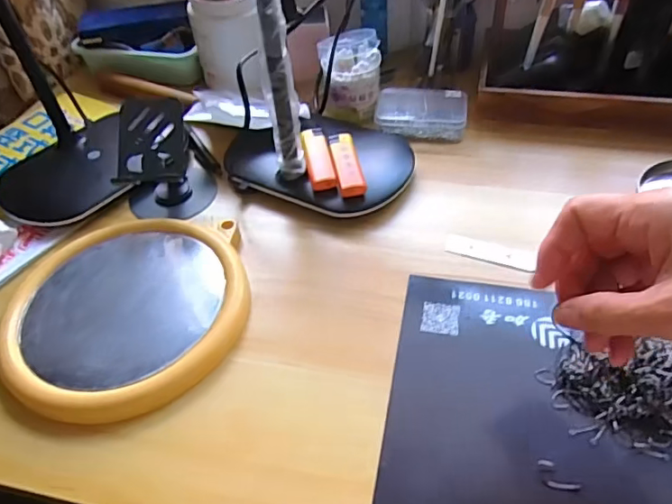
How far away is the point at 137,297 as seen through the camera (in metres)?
0.41

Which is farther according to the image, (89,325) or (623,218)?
(89,325)

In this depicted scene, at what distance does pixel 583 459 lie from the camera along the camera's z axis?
0.32 metres

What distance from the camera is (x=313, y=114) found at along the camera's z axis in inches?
21.68

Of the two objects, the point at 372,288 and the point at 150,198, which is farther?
the point at 150,198

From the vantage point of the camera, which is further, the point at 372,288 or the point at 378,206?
the point at 378,206

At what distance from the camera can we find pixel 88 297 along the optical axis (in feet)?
1.35

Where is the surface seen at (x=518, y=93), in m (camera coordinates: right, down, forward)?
(0.190, -0.165, 0.544)

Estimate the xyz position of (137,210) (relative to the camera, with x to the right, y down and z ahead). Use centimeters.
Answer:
(-18.9, -4.0, 50.5)

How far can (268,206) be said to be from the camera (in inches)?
19.78

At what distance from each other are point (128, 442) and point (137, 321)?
91mm

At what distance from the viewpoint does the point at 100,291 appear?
1.366 ft

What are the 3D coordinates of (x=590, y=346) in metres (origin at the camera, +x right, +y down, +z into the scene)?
(0.137, 0.051, 0.280)

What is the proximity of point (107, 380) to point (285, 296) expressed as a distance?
0.14 meters

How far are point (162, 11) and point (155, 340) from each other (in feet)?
1.50

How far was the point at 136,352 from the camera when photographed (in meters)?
0.38

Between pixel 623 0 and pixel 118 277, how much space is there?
54.2cm

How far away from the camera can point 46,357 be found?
0.38 metres

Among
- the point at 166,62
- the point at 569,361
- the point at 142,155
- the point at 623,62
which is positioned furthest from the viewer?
the point at 166,62

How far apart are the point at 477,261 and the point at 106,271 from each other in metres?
0.30

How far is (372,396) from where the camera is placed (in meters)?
0.35

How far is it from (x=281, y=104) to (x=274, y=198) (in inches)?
3.96

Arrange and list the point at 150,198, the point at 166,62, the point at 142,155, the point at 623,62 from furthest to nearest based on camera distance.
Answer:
the point at 166,62, the point at 623,62, the point at 150,198, the point at 142,155
